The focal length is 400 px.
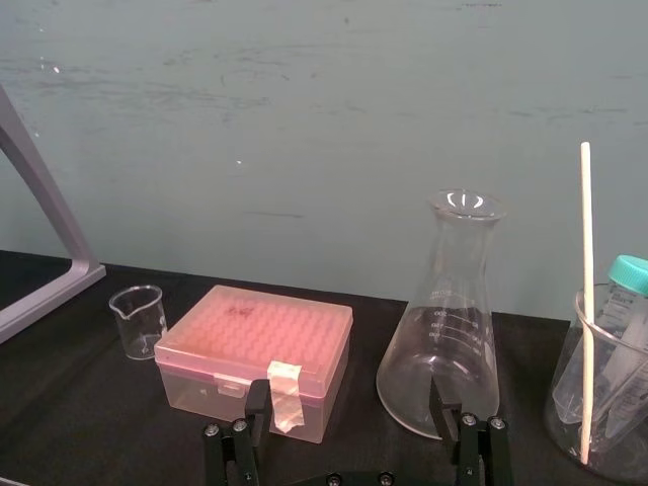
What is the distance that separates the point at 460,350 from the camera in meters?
0.26

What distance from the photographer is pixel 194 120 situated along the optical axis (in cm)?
64.2

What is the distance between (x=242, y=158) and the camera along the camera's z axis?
652mm

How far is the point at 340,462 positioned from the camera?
24.1 centimetres

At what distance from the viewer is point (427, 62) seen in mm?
533

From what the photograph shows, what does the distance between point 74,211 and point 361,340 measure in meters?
0.70

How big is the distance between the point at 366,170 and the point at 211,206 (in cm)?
28.3

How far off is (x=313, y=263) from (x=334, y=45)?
0.35m

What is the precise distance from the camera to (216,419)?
0.27 metres

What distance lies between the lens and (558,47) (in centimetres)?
49.4

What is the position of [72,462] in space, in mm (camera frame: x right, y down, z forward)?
(-156, 130, 241)

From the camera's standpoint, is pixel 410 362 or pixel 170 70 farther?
pixel 170 70

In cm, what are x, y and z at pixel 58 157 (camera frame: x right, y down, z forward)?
(-50.0, -17.1, 73.2)

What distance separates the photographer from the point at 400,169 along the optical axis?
0.60 m

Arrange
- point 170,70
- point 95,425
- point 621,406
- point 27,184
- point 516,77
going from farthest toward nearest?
point 170,70, point 516,77, point 27,184, point 95,425, point 621,406

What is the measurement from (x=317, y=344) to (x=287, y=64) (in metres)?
0.46

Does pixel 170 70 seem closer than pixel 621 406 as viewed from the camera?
No
